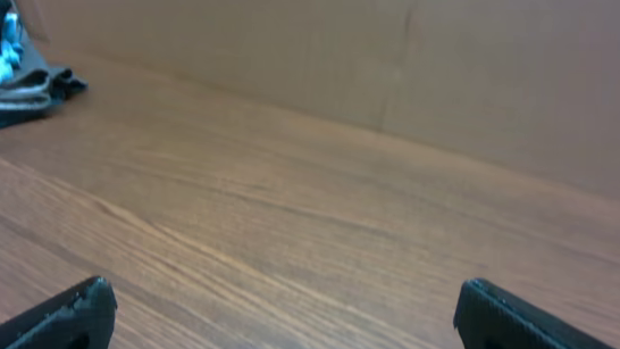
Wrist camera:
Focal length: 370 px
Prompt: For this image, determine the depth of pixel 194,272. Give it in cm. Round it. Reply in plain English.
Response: The distance between the lens and pixel 194,272 is 34 cm.

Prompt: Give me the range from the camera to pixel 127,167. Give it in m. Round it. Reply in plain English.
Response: From the viewpoint of this photo, pixel 127,167 is 0.47 m away.

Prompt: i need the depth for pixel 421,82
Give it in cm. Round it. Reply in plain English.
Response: In camera coordinates, pixel 421,82 has a depth of 59 cm.

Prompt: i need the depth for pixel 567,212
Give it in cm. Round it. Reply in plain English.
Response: Seen from the camera, pixel 567,212 lies at a depth of 52 cm.

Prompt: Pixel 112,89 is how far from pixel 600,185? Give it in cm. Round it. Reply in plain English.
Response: The straight-line distance between pixel 600,185 and pixel 112,89 is 82 cm.

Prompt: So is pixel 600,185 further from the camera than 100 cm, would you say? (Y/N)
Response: N

